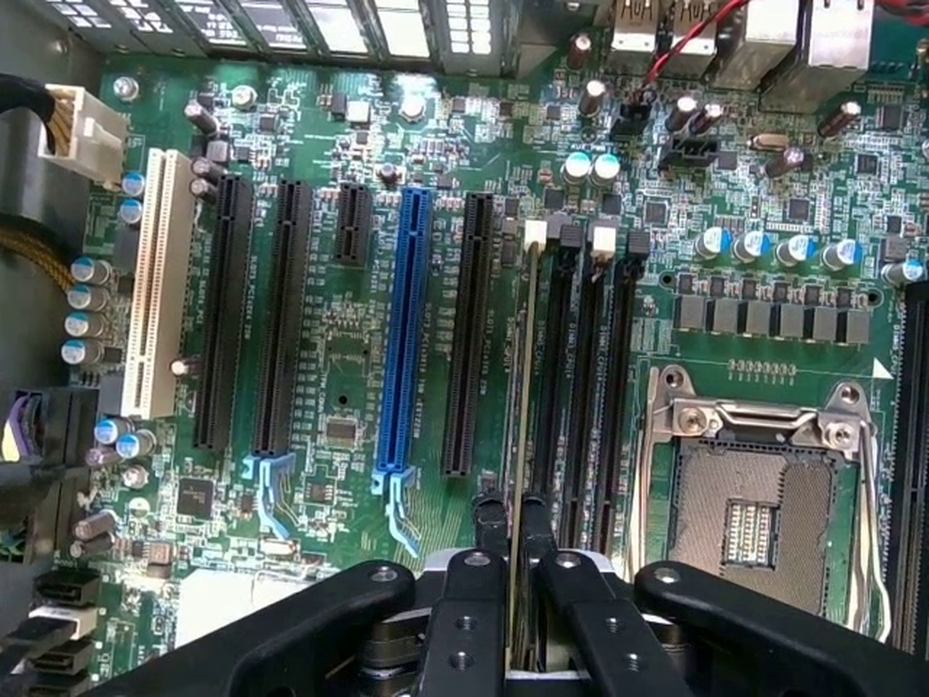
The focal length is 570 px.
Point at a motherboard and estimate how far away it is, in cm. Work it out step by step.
Location: (395, 296)
Opposite edges: (74, 369), (903, 351)
Size in the image = sqrt((903 - 74)**2 + (369 - 351)**2) = 829 px
Actual size ~ 27.6 cm
Distance = focal length * actual size / size in the image = 570 * 27.6 / 829 = 19.0 cm
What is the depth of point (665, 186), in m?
0.188
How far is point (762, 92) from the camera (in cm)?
18.3
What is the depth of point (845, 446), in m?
0.178
